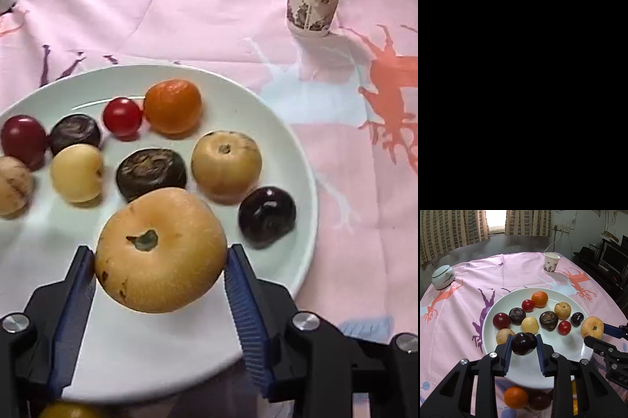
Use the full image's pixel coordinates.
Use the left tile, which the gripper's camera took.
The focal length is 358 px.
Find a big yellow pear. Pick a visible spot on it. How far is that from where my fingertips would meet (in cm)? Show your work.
Where the fingertips would meet: pixel (165, 263), depth ≈ 12.9 cm
Big yellow pear: pixel (162, 250), depth ≈ 11.1 cm
Ahead = object depth - fingertip depth = 11.1 - 12.9 = -1.8 cm
Right of the fingertips ≈ -0.1 cm
Down from the fingertips ≈ -0.9 cm
Total distance = sqrt(ahead^2 + right^2 + down^2) = sqrt((-1.8)^2 + (-0.1)^2 + (-0.9)^2) = 2.0 cm
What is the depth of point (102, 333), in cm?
18.3
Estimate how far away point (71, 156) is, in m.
0.227
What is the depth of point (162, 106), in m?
0.258
